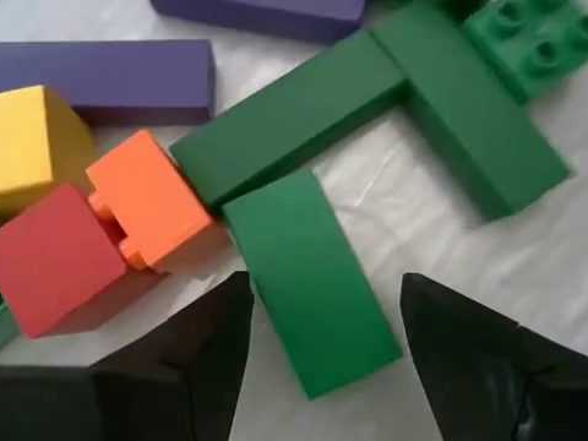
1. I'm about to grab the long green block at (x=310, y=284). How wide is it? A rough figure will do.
3 cm
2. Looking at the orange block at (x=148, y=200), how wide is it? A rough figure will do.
2 cm
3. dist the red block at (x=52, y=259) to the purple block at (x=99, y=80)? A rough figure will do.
6 cm
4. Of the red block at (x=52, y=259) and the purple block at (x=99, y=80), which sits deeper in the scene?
the purple block
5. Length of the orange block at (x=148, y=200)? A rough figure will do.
4 cm
